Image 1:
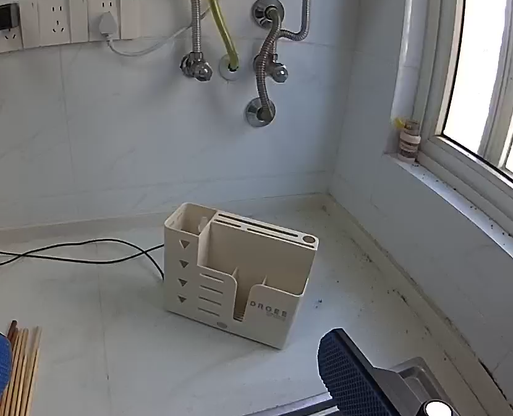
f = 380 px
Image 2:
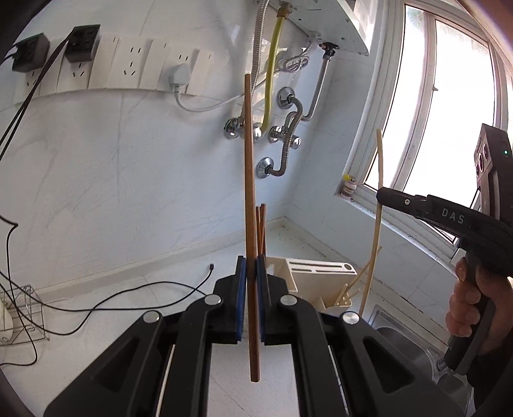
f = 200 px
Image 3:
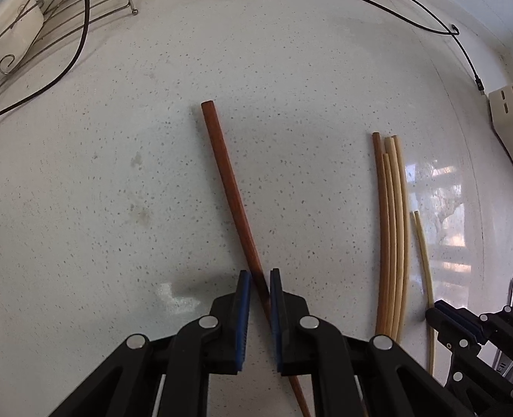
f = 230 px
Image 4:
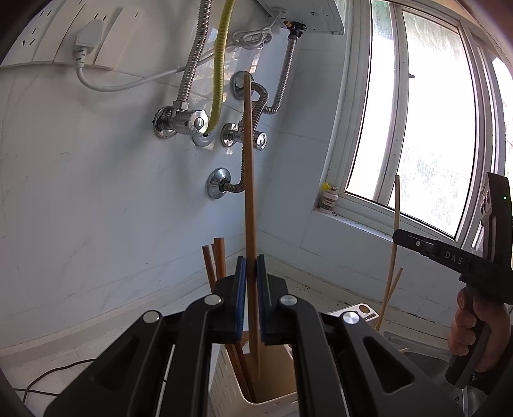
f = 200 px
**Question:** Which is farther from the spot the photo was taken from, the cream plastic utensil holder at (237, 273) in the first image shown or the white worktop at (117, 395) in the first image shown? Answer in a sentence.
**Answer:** The cream plastic utensil holder is the more distant one.

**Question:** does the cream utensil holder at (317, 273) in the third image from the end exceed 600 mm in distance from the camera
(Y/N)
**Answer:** N

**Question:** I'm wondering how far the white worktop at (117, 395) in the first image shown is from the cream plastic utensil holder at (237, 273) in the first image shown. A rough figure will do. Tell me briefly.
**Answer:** 250 mm or so.

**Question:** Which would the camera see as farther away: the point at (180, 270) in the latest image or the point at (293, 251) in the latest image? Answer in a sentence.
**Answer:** The point at (293, 251) in the latest image is farther.

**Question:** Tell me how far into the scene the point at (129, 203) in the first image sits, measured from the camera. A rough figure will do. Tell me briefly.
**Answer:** Roughly 766 mm.

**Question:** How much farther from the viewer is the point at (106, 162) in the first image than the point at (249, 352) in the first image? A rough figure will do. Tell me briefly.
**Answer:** 147 mm behind.

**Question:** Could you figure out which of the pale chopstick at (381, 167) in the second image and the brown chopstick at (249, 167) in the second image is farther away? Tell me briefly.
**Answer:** Farther: the pale chopstick

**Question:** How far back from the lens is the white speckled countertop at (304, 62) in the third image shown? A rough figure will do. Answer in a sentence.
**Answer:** I'd say 146 mm.

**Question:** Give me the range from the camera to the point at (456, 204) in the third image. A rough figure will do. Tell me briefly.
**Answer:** Roughly 157 mm.

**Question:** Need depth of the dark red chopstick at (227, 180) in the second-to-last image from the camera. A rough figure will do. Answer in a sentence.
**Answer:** It's 131 mm away.

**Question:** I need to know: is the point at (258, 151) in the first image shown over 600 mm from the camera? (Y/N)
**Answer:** Y

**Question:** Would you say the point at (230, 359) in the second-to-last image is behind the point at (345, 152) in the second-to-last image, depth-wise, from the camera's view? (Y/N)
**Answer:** N

